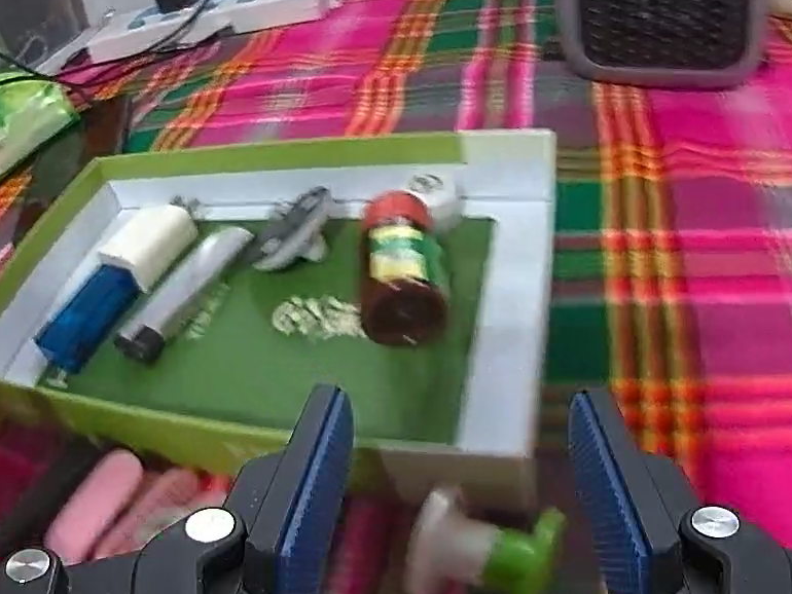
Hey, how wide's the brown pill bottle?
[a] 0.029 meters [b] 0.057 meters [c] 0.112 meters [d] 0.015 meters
[a] 0.029 meters
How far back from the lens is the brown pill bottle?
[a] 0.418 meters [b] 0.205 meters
[b] 0.205 meters
